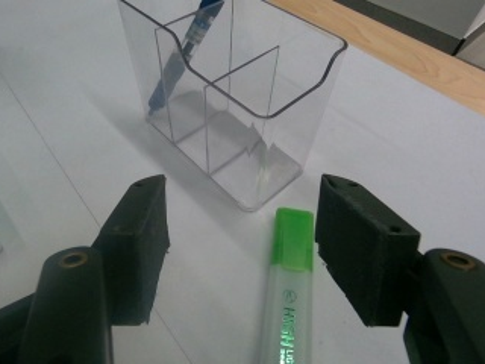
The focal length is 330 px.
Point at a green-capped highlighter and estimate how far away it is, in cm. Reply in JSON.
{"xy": [284, 287], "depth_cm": 17.7}
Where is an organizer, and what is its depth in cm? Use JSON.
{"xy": [232, 81], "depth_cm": 18.4}
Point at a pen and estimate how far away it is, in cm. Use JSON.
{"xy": [158, 96], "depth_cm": 22.6}
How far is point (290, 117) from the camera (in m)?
0.16
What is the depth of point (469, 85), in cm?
32.3
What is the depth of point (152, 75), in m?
0.21
